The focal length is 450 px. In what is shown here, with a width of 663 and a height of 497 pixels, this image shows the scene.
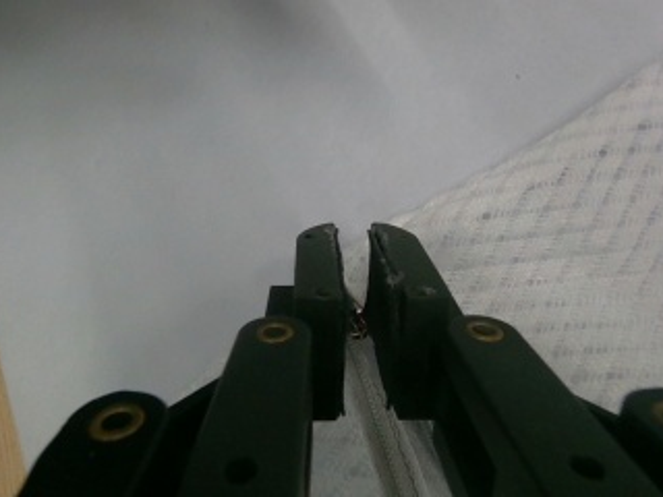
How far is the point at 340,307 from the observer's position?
7.7cm

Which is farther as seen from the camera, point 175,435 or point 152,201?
point 152,201

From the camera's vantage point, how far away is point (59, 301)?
15.0cm

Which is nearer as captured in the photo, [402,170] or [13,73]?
[402,170]

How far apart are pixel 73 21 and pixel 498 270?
7.91 inches

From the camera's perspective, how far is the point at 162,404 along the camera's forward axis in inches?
2.38

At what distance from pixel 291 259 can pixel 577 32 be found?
0.114 meters

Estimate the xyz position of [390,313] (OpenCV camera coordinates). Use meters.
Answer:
(0.011, 0.012, 0.080)

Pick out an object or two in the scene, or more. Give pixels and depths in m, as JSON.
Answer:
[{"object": "zipper tape", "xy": [390, 440], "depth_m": 0.099}]

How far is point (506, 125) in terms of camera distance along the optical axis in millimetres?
136

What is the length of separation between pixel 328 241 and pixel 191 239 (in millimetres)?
67

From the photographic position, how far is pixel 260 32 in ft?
0.550

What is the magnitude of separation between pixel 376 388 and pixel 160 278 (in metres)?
0.081

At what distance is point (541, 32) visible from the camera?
143mm

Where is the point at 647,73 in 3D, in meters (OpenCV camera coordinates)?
(0.092, -0.051, 0.131)

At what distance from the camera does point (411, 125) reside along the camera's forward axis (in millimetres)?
142

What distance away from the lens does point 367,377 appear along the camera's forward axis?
4.11 inches

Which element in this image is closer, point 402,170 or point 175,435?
point 175,435
